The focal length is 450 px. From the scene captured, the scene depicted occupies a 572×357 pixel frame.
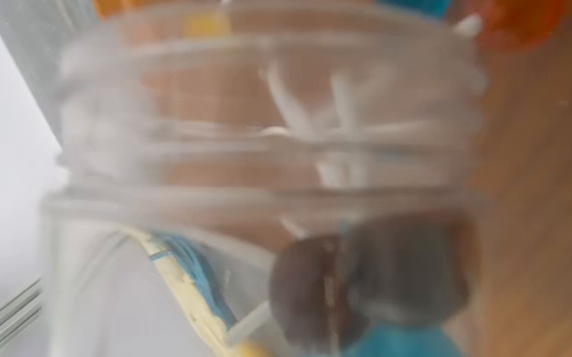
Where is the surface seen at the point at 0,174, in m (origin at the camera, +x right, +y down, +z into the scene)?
(-0.349, -0.004, 0.530)

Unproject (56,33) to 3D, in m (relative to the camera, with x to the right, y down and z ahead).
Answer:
(-0.145, -0.084, 0.282)

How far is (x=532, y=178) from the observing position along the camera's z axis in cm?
9.8

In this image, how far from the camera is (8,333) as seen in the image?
642mm

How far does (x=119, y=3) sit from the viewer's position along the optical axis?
18.2 cm

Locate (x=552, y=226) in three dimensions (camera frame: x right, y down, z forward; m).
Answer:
(0.057, 0.010, 0.101)

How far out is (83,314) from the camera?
72mm

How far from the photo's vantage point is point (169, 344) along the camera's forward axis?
2.49 inches

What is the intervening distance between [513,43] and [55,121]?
0.467 metres

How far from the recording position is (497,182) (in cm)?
10.5

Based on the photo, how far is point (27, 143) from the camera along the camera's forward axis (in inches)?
21.13

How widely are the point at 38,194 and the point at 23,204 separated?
0.022 metres

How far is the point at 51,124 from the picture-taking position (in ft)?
1.581

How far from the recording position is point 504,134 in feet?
0.319
